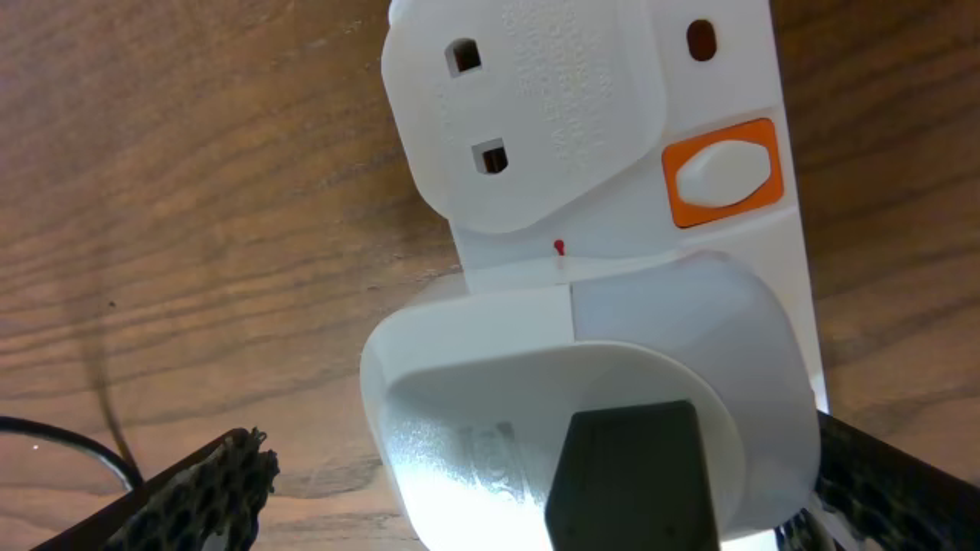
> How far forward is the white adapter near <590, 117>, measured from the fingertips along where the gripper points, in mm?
About 18 millimeters, forward only.
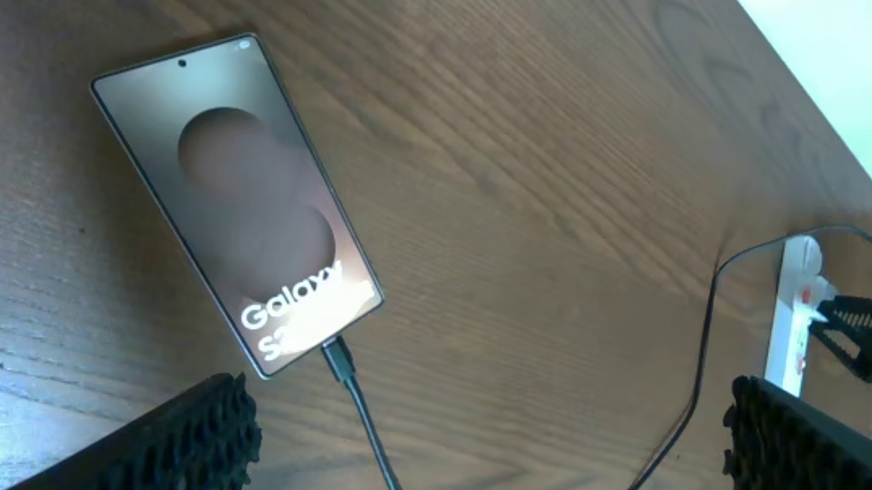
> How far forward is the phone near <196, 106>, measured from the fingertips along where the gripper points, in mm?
About 175 millimeters, forward only.
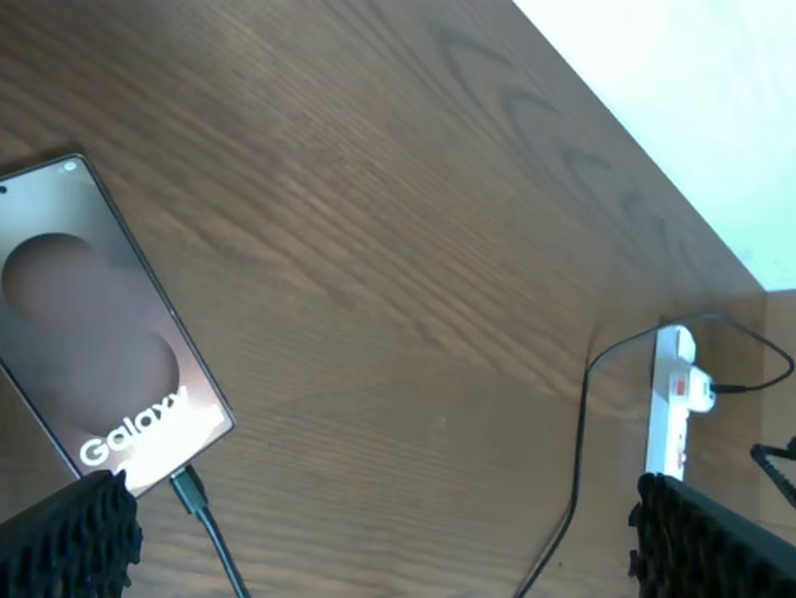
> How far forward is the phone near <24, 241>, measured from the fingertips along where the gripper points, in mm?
About 164 millimeters, forward only.
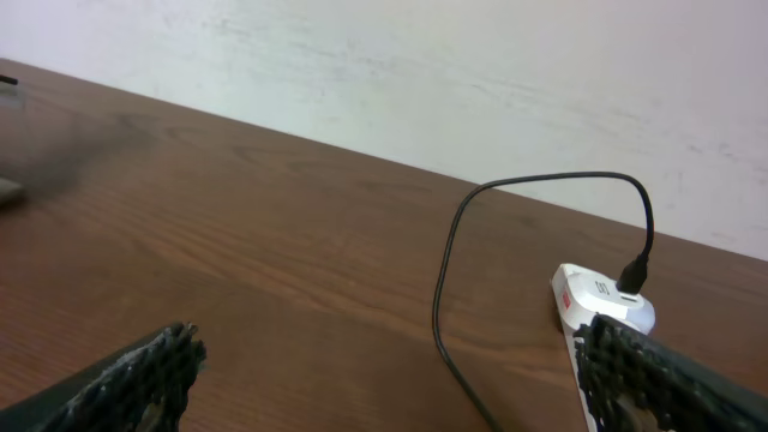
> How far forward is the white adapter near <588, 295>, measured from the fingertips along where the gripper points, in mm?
About 194 millimeters, forward only.
